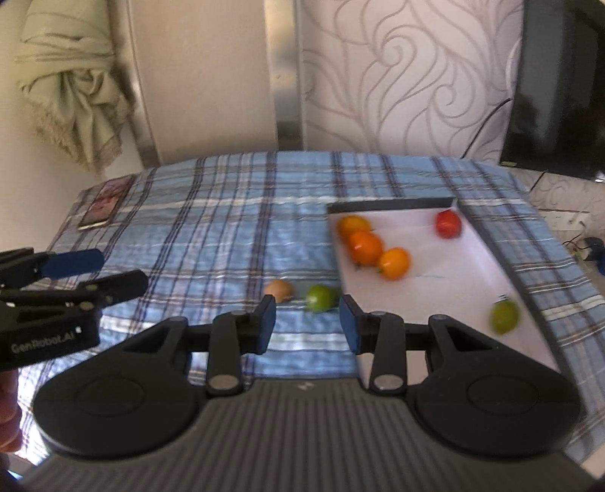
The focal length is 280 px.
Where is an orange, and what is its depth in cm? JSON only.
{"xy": [396, 260], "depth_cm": 26.1}
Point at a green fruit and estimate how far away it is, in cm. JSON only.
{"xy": [320, 296], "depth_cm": 24.6}
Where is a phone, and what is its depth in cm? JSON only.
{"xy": [101, 210], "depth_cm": 40.2}
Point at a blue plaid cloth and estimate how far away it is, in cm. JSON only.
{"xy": [213, 228], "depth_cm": 35.8}
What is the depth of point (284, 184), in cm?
42.9
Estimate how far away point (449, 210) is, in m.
0.317
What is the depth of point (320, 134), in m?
0.599
